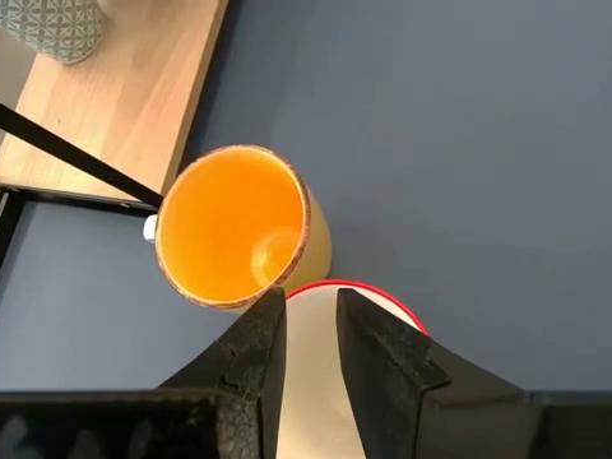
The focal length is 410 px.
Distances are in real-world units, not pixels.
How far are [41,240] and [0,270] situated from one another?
0.056 metres

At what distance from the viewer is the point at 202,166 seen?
226mm

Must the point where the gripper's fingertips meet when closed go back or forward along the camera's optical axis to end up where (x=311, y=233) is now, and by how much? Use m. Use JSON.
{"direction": "forward", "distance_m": 0.095}

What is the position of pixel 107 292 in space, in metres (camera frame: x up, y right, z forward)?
(-0.055, -0.172, 0.344)

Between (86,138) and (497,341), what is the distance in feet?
1.134

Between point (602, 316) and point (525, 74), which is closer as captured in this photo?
point (602, 316)

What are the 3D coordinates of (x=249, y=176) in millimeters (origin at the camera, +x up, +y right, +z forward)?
(30, -33, 235)

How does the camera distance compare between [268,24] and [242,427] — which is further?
[268,24]

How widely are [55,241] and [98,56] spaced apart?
17.8 cm

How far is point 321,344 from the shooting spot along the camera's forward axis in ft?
0.590

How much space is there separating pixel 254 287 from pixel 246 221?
0.167ft

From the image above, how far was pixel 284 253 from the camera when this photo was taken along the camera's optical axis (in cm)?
29.5

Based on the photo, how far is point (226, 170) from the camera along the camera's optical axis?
231 millimetres

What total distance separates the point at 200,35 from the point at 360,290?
0.265 meters

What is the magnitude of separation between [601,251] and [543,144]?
3.00 inches

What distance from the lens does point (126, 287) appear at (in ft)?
1.115

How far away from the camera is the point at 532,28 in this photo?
30.8 cm

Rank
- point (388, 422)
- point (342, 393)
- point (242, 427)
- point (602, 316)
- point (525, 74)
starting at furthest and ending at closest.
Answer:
point (525, 74), point (602, 316), point (342, 393), point (388, 422), point (242, 427)

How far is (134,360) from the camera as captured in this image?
1.045ft

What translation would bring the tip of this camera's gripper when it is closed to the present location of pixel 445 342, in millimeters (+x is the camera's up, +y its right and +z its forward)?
(-51, 85, 155)

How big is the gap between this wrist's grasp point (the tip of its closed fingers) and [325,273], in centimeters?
15.6

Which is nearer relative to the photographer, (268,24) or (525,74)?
(525,74)

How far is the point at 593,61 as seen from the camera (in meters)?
0.290

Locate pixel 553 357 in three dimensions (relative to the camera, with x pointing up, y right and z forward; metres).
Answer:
(-0.074, 0.143, 0.248)

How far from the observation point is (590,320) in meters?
0.248

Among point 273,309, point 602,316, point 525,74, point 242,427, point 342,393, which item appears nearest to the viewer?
point 242,427

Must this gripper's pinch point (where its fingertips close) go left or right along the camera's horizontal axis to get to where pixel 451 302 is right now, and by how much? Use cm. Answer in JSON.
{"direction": "right", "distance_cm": 9.1}
